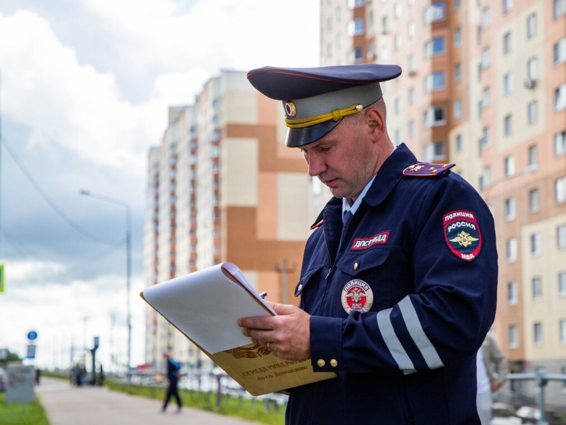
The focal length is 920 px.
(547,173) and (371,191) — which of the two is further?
(547,173)

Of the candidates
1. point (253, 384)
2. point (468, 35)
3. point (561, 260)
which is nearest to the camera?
point (253, 384)

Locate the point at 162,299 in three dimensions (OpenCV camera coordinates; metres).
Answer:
(-0.33, 0.24, 2.53)

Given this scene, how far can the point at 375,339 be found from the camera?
7.89ft

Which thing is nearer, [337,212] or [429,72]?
[337,212]

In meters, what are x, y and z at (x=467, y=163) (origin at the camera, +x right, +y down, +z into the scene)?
(10.87, -2.89, 54.03)

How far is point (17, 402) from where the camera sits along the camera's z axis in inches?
959

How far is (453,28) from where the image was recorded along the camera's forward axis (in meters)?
56.4

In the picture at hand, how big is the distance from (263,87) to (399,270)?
2.34ft

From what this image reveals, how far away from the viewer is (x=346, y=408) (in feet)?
8.29

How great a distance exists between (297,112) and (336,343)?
0.72 meters

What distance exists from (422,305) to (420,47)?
57700mm

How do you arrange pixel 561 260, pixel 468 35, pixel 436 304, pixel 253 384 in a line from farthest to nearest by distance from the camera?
1. pixel 468 35
2. pixel 561 260
3. pixel 253 384
4. pixel 436 304

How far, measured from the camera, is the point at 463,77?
55.1 m

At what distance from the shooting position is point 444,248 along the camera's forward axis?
242 centimetres

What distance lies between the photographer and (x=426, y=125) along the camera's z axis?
5710 centimetres

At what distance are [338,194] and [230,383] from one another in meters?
26.3

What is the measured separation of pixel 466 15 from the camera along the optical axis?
55342 millimetres

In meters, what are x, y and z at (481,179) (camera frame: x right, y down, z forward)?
(11.24, -1.87, 51.96)

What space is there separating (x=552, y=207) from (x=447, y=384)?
43.8m

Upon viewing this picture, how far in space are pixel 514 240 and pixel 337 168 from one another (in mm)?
46554

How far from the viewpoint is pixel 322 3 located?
255ft

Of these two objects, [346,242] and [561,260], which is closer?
[346,242]
